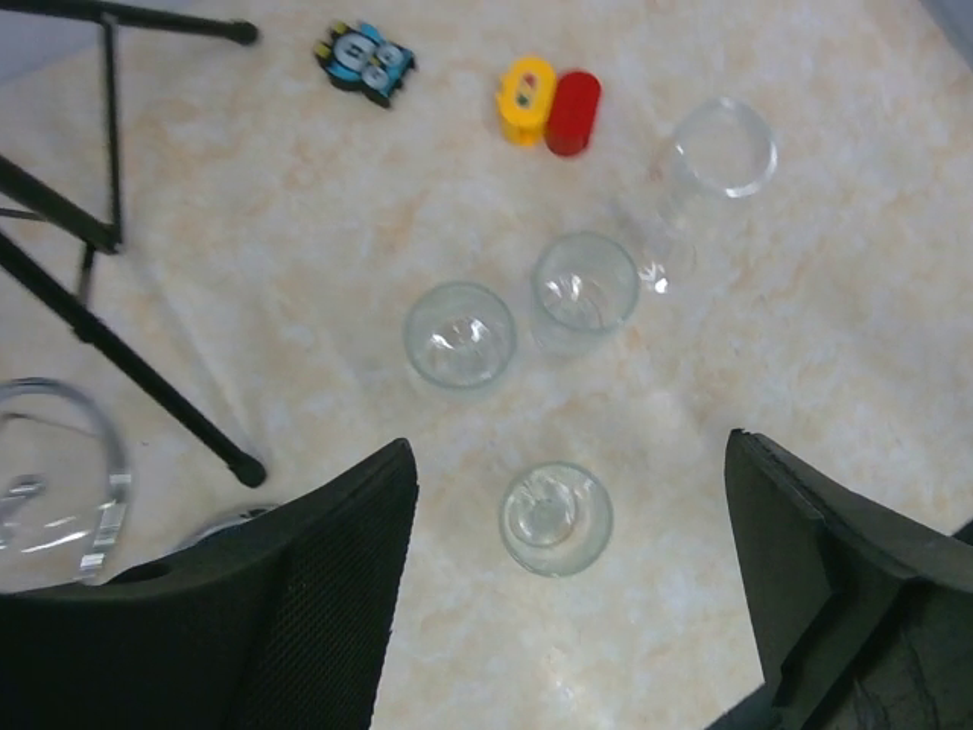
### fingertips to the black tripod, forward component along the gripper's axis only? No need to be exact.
0.24 m

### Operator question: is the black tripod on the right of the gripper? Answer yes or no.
No

